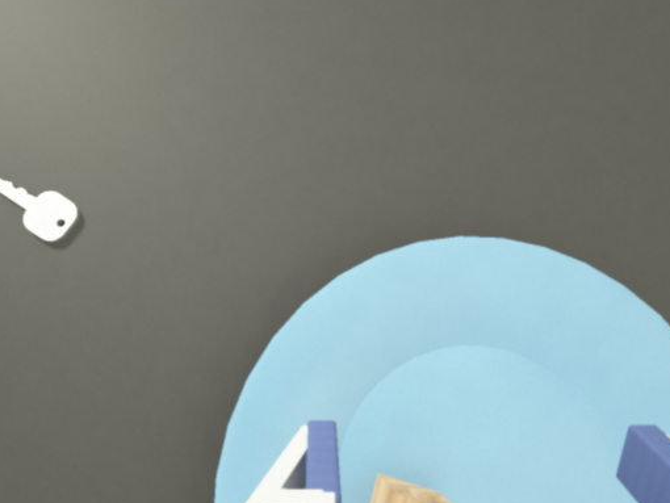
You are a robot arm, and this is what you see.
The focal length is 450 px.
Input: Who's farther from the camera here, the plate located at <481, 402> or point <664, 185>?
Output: Point <664, 185> sits farther back.
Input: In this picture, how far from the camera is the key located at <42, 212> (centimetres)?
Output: The camera is 18.2 centimetres from the key located at <42, 212>.
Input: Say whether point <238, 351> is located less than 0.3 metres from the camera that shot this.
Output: Yes.
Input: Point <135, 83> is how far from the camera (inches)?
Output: Maybe 7.9 inches.
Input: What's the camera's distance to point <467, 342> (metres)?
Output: Close to 0.187 metres.
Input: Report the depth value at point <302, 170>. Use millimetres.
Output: Estimated at 201 millimetres.
